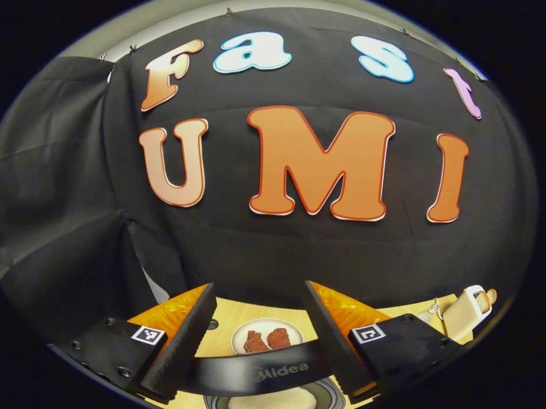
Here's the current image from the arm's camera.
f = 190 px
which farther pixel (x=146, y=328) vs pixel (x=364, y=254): Pixel (x=364, y=254)
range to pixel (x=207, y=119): 45.8 cm
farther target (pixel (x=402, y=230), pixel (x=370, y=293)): Pixel (x=370, y=293)
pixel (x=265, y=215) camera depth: 51.4 cm
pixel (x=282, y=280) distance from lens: 57.7 cm
